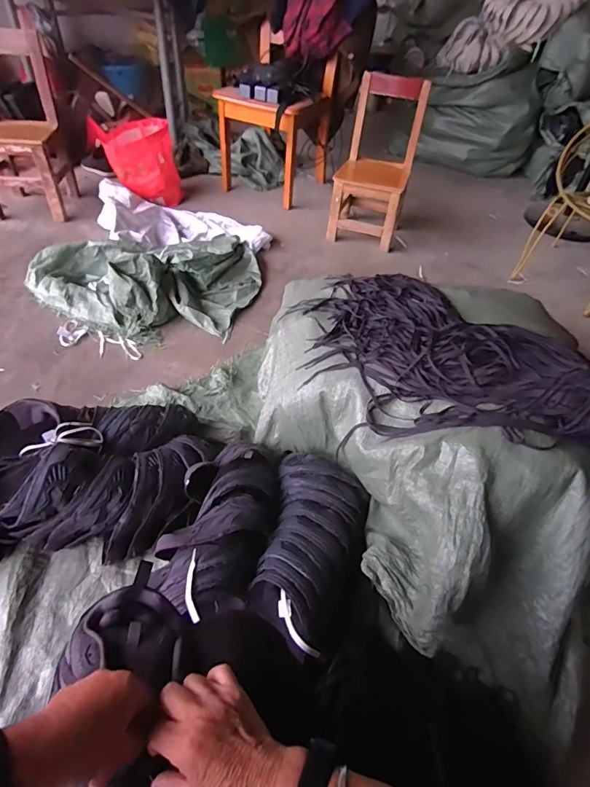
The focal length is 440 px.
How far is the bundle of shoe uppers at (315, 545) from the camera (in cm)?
83.9
